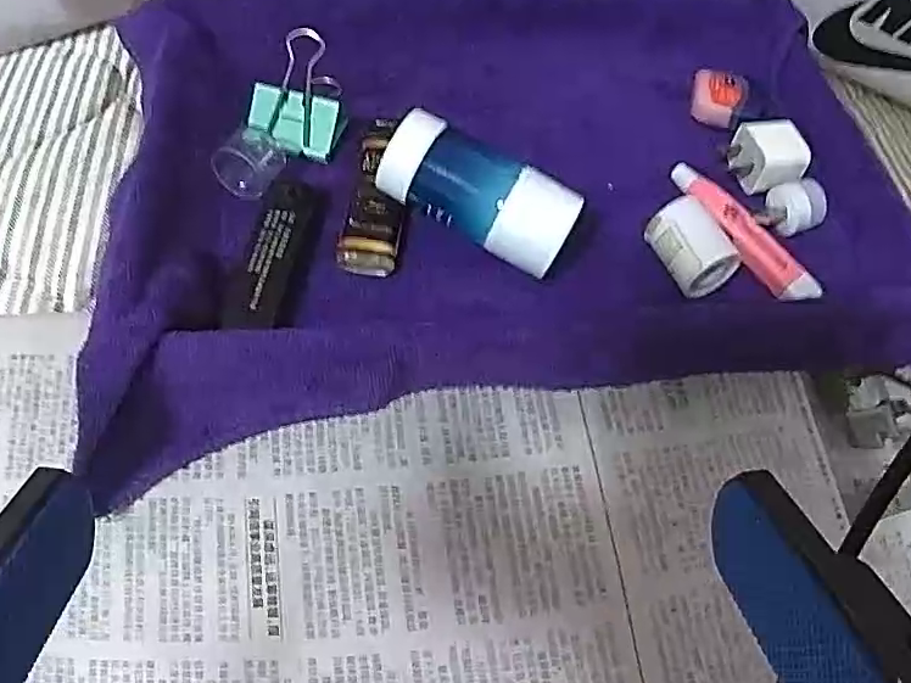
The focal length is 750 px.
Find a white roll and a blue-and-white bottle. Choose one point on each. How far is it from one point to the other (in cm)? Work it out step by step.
White roll: pixel (692, 246), depth ≈ 27.6 cm
Blue-and-white bottle: pixel (484, 190), depth ≈ 27.3 cm
Difference across the image ≈ 8.5 cm
Depth difference = 27.6 - 27.3 = 0.3 cm
Distance = √(difference across the image² + depth difference²) = √(8.5² + 0.3²) = 8.5 cm
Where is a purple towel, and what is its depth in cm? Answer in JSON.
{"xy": [537, 341], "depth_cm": 24.3}
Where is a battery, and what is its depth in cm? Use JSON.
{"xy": [372, 216], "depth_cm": 29.8}
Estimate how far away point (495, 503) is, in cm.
24.4
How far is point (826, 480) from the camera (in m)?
0.25
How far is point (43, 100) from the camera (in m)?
0.36
